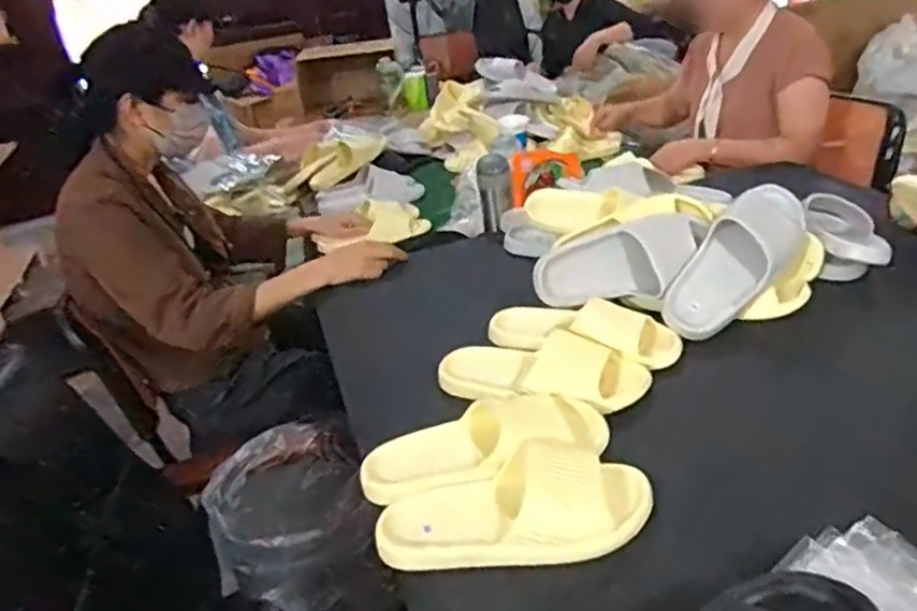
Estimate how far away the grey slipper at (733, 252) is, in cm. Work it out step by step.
Edges: (667, 325), (799, 200)
Actual size across the view ≈ 23.8 cm
Size in the image = √((799 − 667)² + (325 − 200)²) = 182 px
Focal length ≈ 700 px
Depth = focal length × actual size ÷ size in the image = 700 × 23.8 ÷ 182 = 91.5 cm
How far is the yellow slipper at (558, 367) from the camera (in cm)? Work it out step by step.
Edges: (443, 359), (652, 380)
Actual size across the view ≈ 24.8 cm
Size in the image = √((652 − 443)² + (380 − 359)²) = 210 px
Depth = focal length × actual size ÷ size in the image = 700 × 24.8 ÷ 210 = 82.7 cm
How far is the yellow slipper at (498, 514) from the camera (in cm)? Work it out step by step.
Edges: (380, 514), (654, 500)
Actual size across the view ≈ 24.5 cm
Size in the image = √((654 − 380)² + (514 − 500)²) = 274 px
Depth = focal length × actual size ÷ size in the image = 700 × 24.5 ÷ 274 = 62.6 cm
